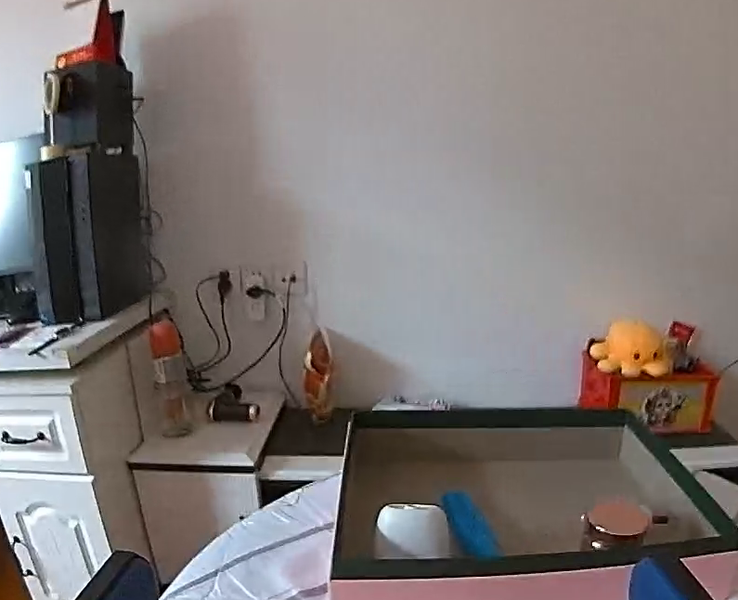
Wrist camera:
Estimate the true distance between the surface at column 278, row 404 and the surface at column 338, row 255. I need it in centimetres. about 40cm
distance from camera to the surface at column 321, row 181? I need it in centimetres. about 139cm
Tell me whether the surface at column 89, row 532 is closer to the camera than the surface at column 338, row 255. yes
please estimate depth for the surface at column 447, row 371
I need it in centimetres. about 147cm
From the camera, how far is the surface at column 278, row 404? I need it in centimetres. about 140cm
